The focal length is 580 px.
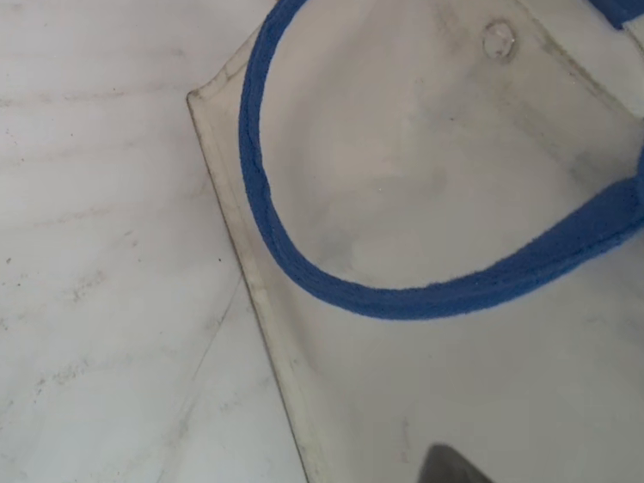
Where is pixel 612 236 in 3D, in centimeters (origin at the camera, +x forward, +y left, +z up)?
(21.0, -8.1, 0.4)

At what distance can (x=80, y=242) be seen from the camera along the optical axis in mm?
311

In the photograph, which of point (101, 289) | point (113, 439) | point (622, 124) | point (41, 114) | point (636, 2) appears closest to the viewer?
point (622, 124)

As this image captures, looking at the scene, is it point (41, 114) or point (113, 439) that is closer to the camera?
point (113, 439)

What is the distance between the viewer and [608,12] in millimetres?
366

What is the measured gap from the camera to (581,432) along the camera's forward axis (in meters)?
0.26

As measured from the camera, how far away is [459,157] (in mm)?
257

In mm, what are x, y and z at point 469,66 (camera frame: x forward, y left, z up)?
(241, -52, 63)

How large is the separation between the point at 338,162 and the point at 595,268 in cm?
11.4

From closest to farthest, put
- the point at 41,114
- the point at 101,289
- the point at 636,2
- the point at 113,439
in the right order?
1. the point at 113,439
2. the point at 101,289
3. the point at 41,114
4. the point at 636,2

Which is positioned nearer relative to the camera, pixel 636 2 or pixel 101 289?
pixel 101 289

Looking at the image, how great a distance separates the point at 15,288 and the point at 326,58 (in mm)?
199

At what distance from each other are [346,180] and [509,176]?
81 millimetres

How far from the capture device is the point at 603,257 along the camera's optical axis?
0.757ft

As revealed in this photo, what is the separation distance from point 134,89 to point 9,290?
0.19m

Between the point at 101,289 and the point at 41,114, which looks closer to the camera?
the point at 101,289

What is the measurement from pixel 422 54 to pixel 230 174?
182mm

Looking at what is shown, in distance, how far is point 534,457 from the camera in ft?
0.90

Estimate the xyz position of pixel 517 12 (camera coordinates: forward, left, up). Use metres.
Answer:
(0.220, -0.063, 0.075)

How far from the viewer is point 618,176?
0.701ft

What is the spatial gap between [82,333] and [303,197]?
0.14 metres

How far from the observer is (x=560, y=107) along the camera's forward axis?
8.63 inches

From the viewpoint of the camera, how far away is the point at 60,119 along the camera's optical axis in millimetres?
344
